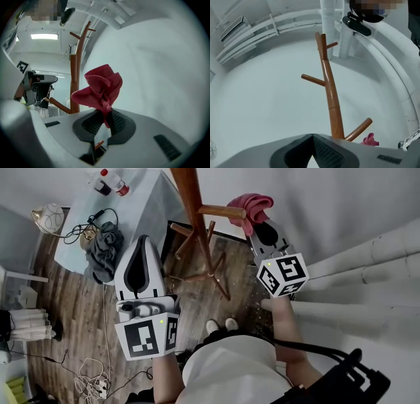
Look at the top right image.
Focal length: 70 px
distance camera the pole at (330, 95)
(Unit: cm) 20.7 centimetres
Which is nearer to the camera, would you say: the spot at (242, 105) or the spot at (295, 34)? the spot at (242, 105)
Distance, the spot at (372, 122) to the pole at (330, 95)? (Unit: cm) 57.4 centimetres
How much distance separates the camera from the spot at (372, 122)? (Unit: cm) 46.8 centimetres
